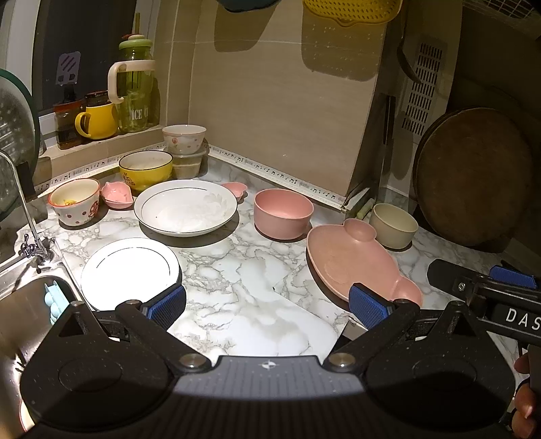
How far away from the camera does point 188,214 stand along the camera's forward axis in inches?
19.65

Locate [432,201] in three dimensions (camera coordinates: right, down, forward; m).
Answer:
(0.412, -0.047, 0.550)

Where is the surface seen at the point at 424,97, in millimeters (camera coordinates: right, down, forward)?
(396, -315, 507)

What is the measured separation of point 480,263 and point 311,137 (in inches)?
22.49

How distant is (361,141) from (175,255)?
15.05 inches

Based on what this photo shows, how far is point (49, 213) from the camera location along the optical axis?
0.41 metres

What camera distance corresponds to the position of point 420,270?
1.495 feet

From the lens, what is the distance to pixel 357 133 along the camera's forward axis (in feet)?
1.42

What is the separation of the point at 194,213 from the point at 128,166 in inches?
8.92

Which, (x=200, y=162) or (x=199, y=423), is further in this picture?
(x=200, y=162)

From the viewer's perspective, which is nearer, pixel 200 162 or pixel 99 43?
pixel 99 43

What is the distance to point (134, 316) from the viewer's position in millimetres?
77

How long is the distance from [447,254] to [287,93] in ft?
1.76

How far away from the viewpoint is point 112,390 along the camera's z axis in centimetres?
4.0

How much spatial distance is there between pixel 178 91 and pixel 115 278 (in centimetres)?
51.5

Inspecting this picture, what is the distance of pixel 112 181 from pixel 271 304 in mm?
472

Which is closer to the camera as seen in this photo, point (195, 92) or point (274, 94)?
point (274, 94)

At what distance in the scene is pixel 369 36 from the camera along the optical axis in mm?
336

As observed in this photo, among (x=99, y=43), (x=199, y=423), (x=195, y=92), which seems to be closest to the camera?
(x=199, y=423)

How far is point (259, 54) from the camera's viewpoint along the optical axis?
1.544 ft

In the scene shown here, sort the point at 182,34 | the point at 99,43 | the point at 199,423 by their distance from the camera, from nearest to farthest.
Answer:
the point at 199,423 < the point at 99,43 < the point at 182,34

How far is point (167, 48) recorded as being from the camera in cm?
51.0

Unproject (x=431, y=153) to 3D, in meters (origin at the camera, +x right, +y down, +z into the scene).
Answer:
(0.379, -0.158, 0.497)
